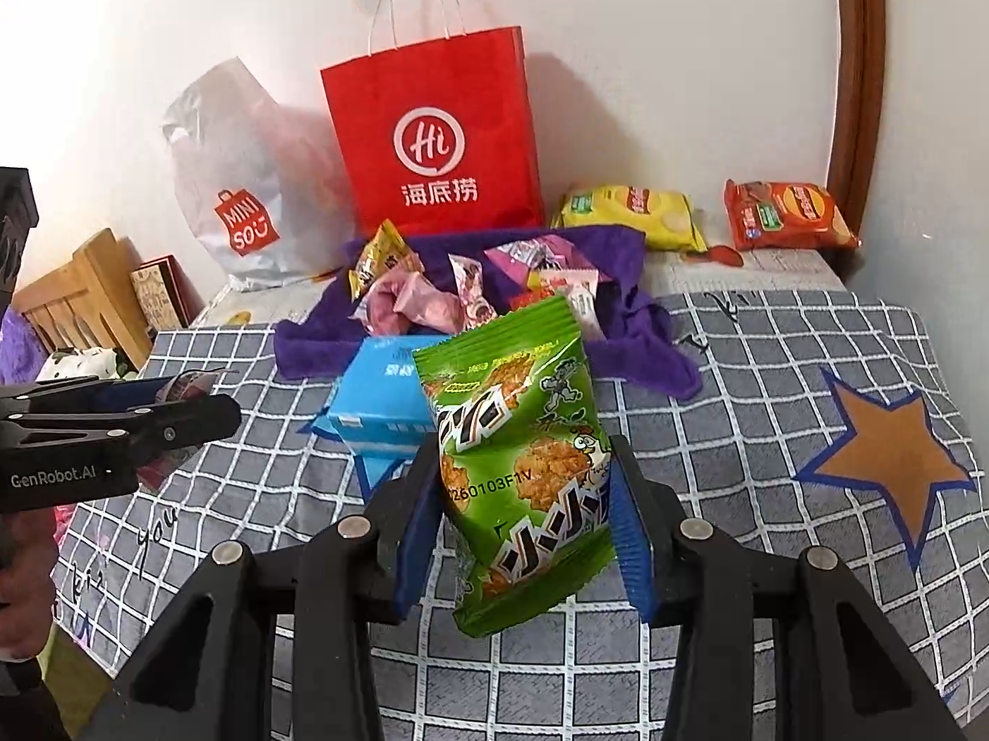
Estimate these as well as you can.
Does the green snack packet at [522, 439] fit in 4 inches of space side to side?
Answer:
yes
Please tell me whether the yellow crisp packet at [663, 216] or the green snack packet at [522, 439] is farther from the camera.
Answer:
yellow crisp packet
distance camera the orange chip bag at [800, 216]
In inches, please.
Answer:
19.4
